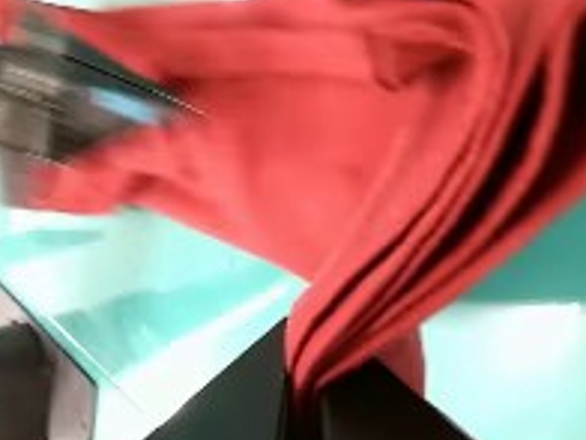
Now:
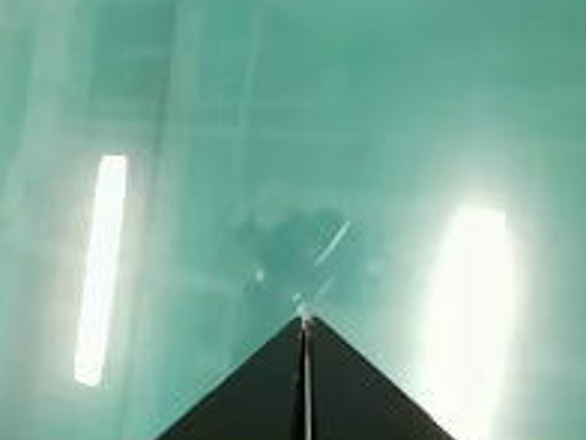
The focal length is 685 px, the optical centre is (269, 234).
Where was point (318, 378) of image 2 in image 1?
on the gripper
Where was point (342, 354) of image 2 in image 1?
on the gripper
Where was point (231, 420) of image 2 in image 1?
on the gripper
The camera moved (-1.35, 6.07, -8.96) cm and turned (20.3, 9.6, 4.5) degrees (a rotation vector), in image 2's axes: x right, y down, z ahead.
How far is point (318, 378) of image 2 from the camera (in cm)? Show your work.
In image 1: it moves with the camera, so can't triangulate
Estimated depth ≈ 13.8 cm
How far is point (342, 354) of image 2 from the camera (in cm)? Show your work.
In image 1: it moves with the camera, so can't triangulate
Estimated depth ≈ 14.5 cm
